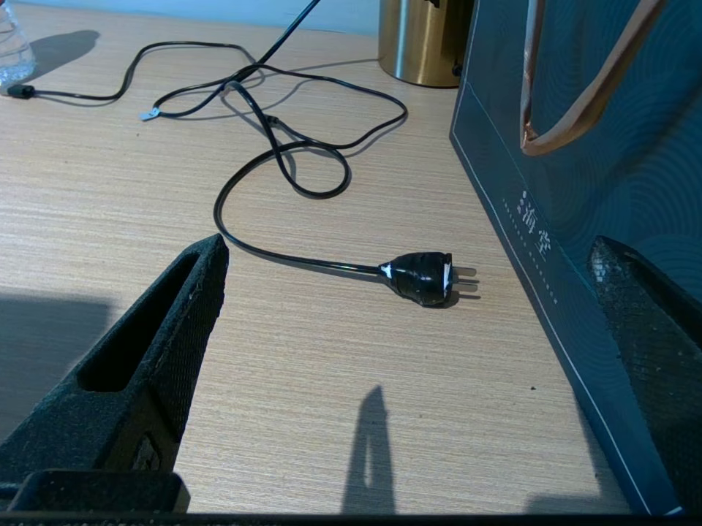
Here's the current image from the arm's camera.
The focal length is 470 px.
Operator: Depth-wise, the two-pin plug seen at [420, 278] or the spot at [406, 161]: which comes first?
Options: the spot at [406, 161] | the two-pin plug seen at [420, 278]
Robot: the two-pin plug seen at [420, 278]
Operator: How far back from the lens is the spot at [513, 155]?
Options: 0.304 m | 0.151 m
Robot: 0.304 m
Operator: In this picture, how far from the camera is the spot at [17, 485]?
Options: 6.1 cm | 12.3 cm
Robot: 6.1 cm
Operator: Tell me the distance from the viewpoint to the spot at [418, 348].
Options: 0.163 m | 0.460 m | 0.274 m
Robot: 0.274 m
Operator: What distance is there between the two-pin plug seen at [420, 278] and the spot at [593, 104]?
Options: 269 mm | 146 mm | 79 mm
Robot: 146 mm
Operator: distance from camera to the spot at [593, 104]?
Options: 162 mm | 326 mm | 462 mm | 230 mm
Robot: 162 mm
